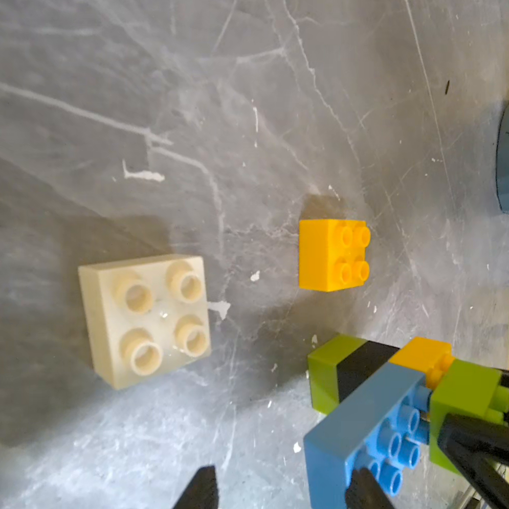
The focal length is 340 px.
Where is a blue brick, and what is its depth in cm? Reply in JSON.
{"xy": [373, 433], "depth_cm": 12.4}
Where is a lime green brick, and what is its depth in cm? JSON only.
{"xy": [338, 348], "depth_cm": 18.7}
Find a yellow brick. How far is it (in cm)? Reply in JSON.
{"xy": [335, 269], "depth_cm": 15.9}
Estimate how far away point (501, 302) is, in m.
0.483
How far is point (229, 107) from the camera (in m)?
0.133
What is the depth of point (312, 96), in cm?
16.6
